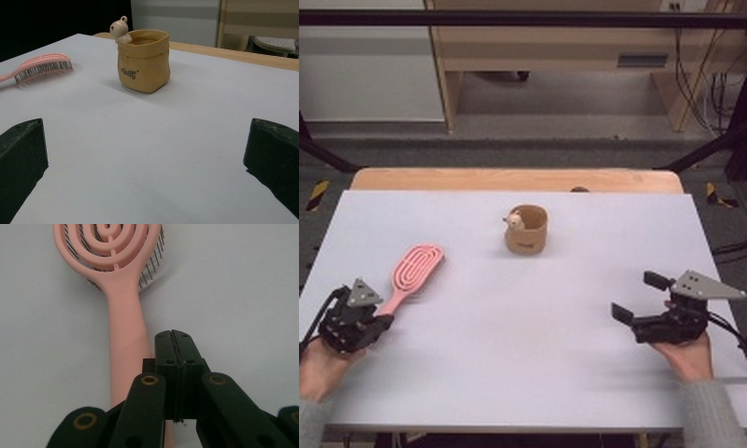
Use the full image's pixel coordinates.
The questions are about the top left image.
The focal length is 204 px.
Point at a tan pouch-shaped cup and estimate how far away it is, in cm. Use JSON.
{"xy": [144, 61], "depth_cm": 28.2}
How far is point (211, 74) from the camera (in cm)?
33.6
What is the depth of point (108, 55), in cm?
48.0
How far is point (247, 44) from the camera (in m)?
1.76
